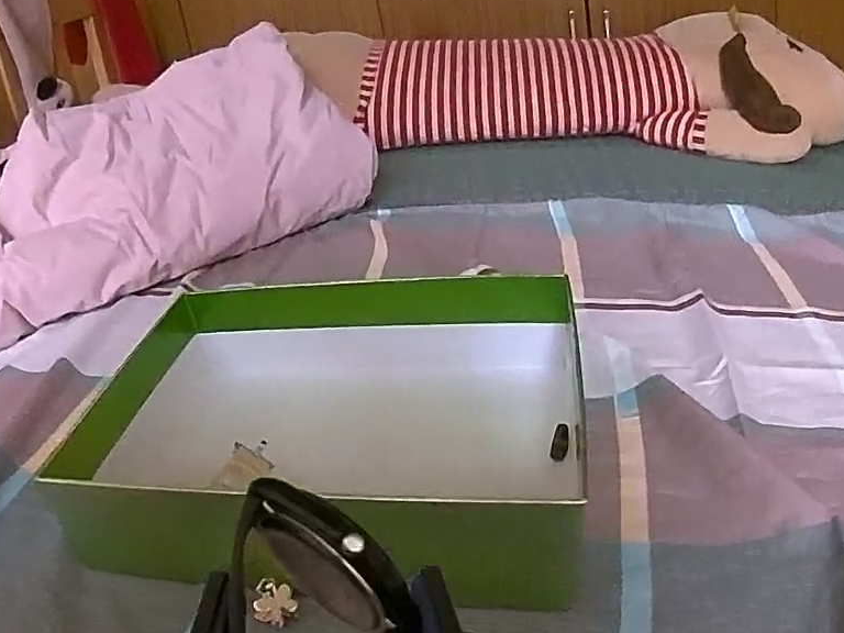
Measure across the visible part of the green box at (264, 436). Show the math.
Actual size ≈ 29.8 cm
Opposite edges: (69, 433), (582, 443)
Apparent size = sqrt((582 - 69)^2 + (443 - 433)^2) = 513 px
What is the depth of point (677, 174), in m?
0.746
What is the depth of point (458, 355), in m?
0.449
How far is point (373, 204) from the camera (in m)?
0.779
